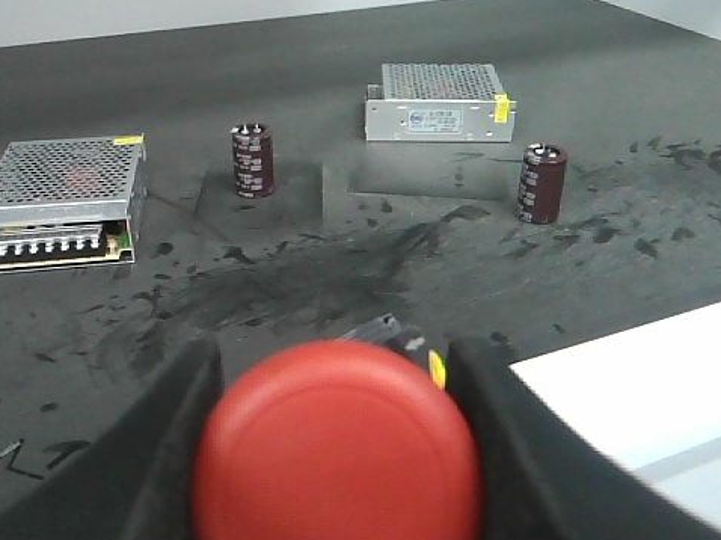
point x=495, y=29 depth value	95.6 centimetres
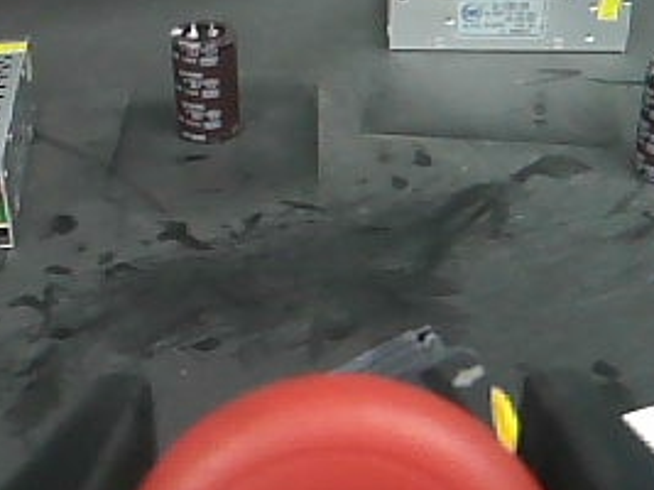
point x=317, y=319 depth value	45.7 centimetres
